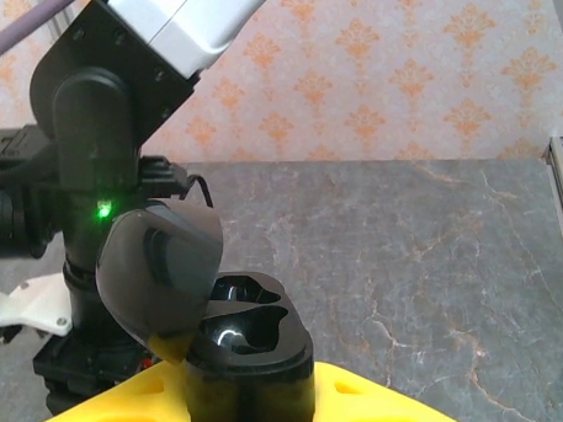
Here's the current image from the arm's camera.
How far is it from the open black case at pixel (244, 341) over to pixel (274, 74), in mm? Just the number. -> 700
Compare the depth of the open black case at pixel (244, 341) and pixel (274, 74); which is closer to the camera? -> open black case at pixel (244, 341)
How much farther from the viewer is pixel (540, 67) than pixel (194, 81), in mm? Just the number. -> 410
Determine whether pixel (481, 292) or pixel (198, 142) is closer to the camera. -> pixel (481, 292)
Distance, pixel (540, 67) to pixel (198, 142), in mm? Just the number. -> 523
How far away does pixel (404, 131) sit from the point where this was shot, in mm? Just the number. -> 728
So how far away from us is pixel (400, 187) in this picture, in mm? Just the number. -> 631
